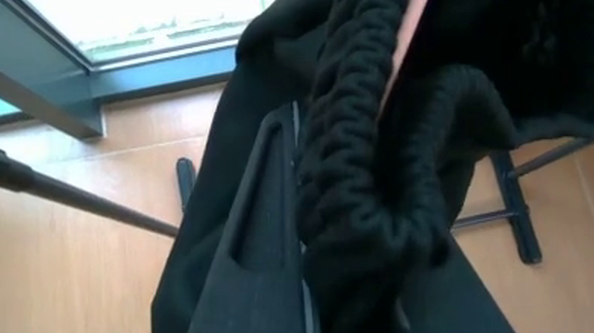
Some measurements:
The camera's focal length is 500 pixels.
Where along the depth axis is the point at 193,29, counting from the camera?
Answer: ~1.23 m
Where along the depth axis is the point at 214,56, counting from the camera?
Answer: ~1.24 m
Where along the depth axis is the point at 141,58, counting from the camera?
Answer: ~1.23 m
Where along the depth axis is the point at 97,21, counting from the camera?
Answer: ~1.12 m
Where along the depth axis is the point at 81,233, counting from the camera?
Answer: ~1.21 m
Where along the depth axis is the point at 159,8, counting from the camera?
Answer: ~1.13 m
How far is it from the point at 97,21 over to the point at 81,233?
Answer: ~0.52 m
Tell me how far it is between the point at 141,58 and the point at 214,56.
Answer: ~0.19 m
